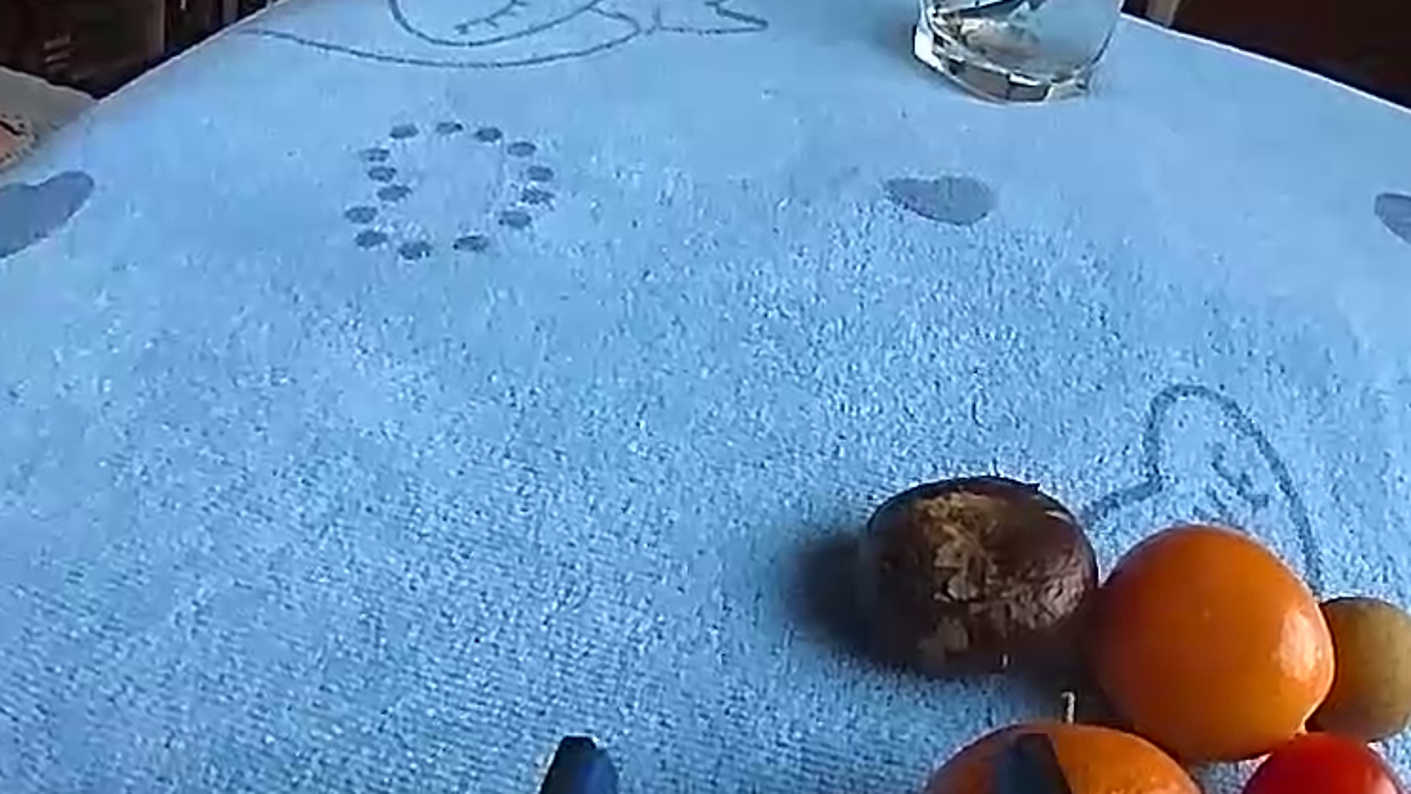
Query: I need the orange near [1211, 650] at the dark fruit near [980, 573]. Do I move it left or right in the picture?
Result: left
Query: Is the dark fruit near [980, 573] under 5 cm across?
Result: yep
